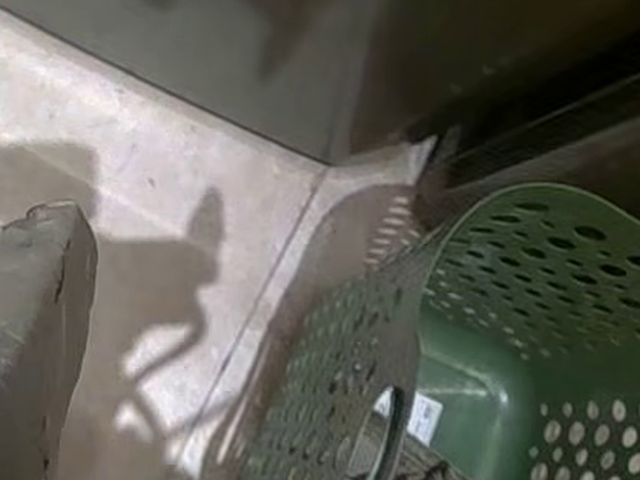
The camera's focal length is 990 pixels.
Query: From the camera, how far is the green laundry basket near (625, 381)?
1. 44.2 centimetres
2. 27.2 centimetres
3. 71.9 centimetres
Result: 3
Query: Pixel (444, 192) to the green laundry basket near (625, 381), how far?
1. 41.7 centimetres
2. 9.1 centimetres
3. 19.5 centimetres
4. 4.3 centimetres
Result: 3
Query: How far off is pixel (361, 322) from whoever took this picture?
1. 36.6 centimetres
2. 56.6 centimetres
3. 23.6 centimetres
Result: 2
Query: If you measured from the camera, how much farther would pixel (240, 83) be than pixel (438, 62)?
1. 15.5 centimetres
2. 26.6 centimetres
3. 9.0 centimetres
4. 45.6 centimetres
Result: 1
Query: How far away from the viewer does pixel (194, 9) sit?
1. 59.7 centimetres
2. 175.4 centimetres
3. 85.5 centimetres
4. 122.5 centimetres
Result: 1
